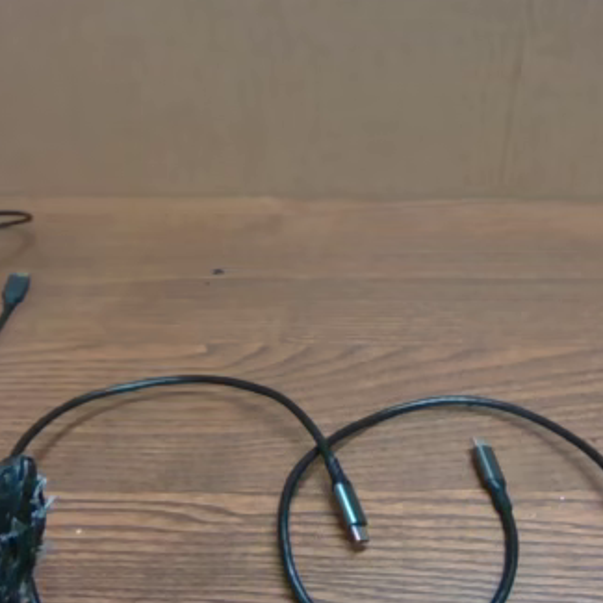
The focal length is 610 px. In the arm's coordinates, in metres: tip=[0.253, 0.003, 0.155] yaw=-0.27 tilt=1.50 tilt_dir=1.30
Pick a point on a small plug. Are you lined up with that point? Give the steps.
Small plug: pixel (15, 290)
Where the gripper would land if it went straight down: below the picture
Gap right in the picture: about -0.244 m
Gap up in the picture: about 0.318 m
Picture right, in the arm's axes = (cos(yaw), sin(yaw)) = (cos(-0.27), sin(-0.27)) = (0.964, -0.267)
Picture up, in the arm's axes = (-sin(yaw), cos(yaw)) = (0.267, 0.964)
Move = gap right * picture right + gap up * picture up = -0.244 * (0.964, -0.267) + 0.318 * (0.267, 0.964) = (-0.150, 0.372) m
Target = tip + move = (0.253, 0.003) + (-0.150, 0.372) = (0.103, 0.375) m
Distance to move = sqrt((-0.150)^2 + 0.372^2) = 0.401 m
Lined up (within 0.02 m)? 0.401 >= 0.02, so no
